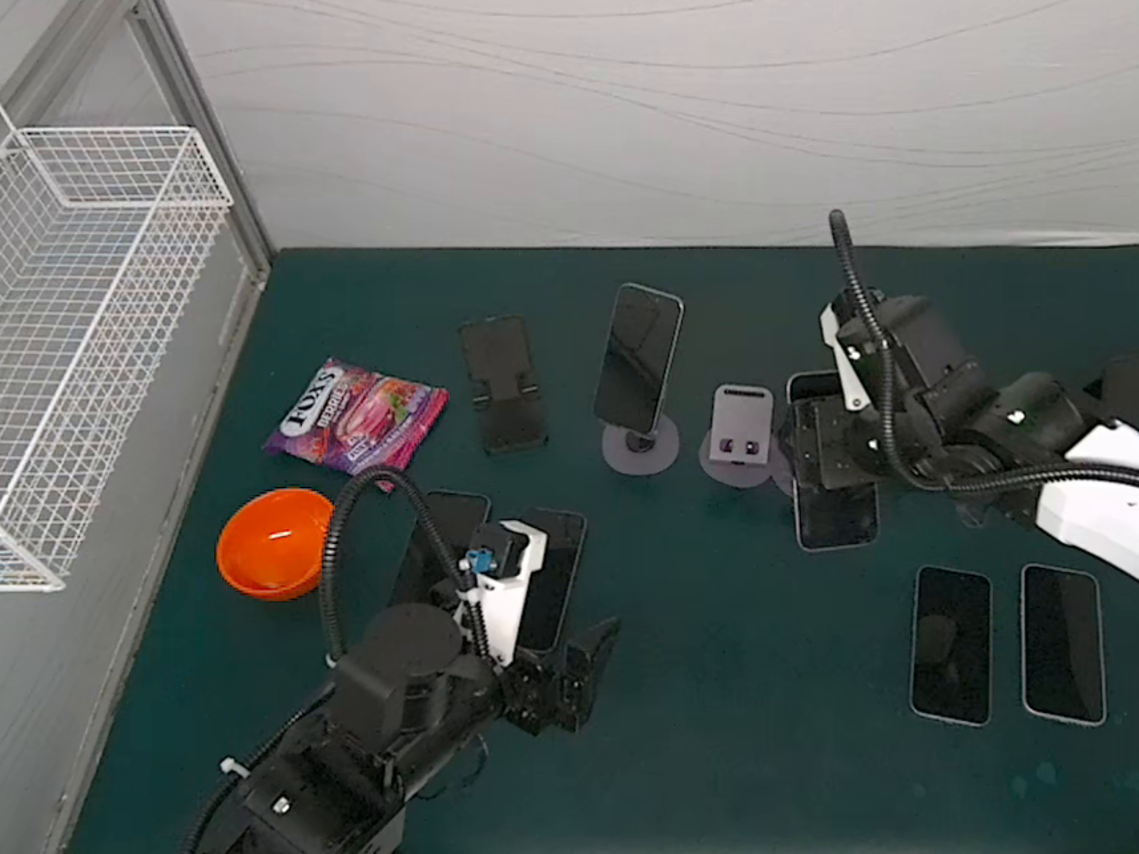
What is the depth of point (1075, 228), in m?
1.219
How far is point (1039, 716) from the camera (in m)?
0.875
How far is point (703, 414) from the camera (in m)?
0.998
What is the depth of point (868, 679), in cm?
88.5
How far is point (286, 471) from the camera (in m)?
1.027
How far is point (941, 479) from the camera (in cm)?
57.5
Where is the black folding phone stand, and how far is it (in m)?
(499, 353), 1.022 m
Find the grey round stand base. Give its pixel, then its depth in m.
(631, 450), 1.054 m
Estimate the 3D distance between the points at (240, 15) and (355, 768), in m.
0.779
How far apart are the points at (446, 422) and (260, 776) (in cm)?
53.8
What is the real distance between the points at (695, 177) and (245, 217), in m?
0.555
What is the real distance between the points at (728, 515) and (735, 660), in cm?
17.6
